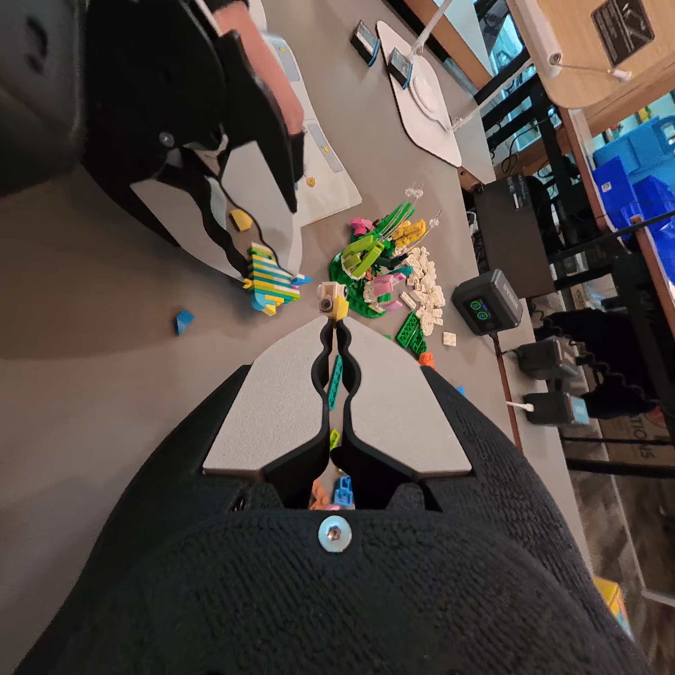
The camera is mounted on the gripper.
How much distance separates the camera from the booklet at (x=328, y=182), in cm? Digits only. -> 30.0
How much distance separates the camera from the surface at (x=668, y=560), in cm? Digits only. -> 291.7
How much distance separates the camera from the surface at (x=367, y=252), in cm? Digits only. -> 25.2
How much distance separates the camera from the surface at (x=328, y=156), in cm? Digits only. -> 31.0
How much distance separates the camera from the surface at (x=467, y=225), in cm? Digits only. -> 48.4
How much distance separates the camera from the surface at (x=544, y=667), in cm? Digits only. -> 3.7
